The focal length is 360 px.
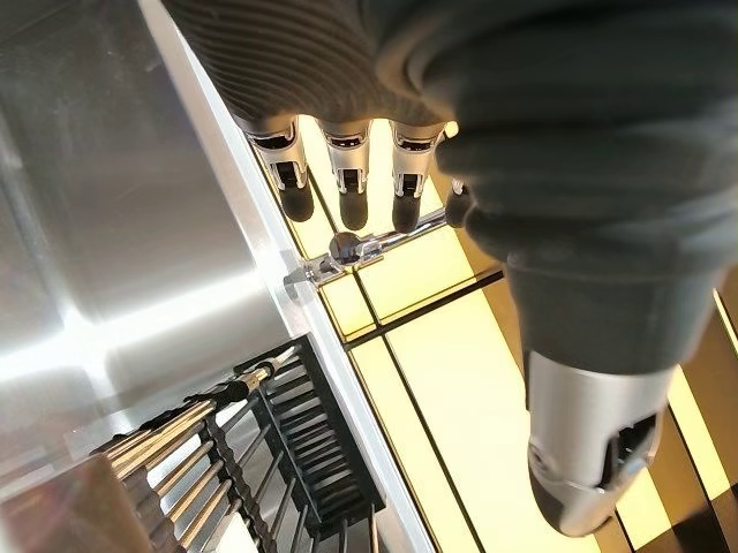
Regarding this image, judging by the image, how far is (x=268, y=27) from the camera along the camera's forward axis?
68mm

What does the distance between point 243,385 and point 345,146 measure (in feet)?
0.481

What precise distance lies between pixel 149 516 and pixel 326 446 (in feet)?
0.866

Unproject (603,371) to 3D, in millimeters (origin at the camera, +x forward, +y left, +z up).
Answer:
(63, -40, -13)

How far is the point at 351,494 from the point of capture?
0.418 m

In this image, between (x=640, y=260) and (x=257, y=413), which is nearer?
(x=640, y=260)

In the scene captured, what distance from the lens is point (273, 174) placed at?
0.493 ft

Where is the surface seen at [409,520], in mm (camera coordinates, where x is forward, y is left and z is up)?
(445, -42, -277)

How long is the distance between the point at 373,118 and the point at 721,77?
0.074m

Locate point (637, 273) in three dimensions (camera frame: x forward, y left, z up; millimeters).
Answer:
(53, -39, 3)

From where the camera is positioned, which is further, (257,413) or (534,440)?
(257,413)

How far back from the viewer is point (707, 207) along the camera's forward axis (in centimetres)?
4.8

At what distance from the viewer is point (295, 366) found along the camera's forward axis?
41.9cm

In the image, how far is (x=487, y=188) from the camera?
0.061m

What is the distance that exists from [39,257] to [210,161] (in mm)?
228

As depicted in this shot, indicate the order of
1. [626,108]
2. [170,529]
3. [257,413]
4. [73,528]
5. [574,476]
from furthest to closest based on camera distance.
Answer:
[257,413]
[170,529]
[73,528]
[574,476]
[626,108]

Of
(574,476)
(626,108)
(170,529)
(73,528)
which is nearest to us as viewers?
(626,108)

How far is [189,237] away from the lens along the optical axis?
0.445 m

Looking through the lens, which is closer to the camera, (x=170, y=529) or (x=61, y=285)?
(x=170, y=529)

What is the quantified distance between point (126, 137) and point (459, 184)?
0.485 m

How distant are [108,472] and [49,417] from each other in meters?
0.374

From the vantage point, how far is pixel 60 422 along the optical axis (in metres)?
0.389

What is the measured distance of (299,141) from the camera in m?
0.136
